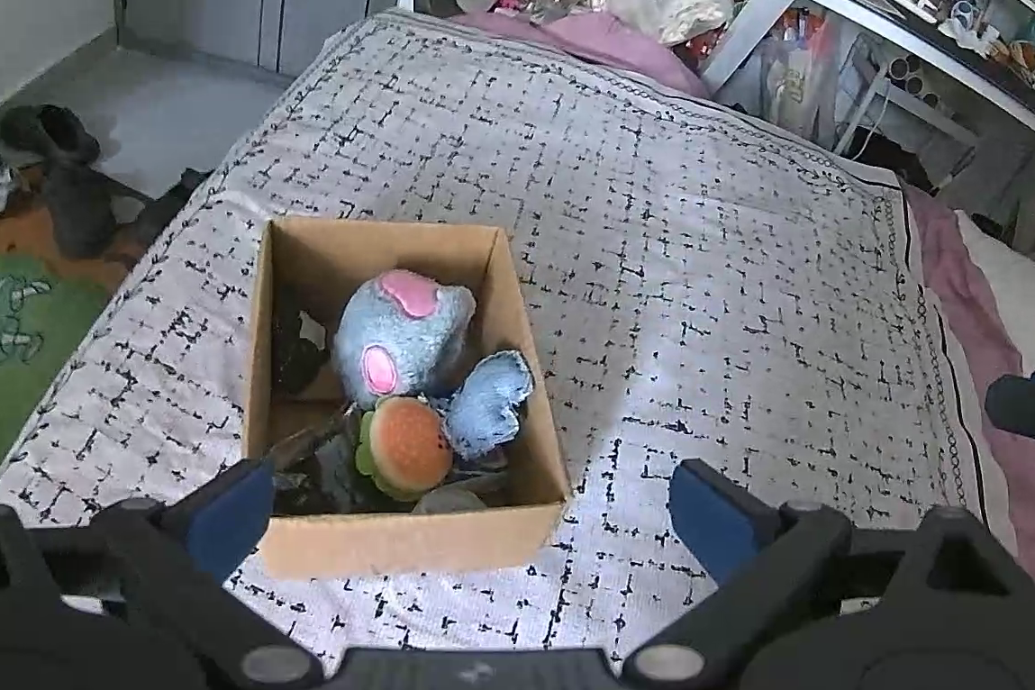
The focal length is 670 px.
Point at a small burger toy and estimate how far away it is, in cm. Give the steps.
Location: (404, 446)
Opposite edges: (368, 412), (439, 483)
Apparent size = sqrt((439 - 368)^2 + (483 - 412)^2) = 100 px
Real size: about 5.5 cm
Distance = focal length * real size / apparent size = 670 * 5.5 / 100 = 36.9 cm
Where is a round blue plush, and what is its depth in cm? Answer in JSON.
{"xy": [400, 338], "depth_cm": 38.4}
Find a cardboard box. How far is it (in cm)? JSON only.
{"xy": [404, 540], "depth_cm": 30.9}
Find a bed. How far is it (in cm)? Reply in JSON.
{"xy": [706, 266], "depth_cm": 60.2}
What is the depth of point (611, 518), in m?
0.415
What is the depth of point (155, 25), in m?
1.522
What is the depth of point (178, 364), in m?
0.421
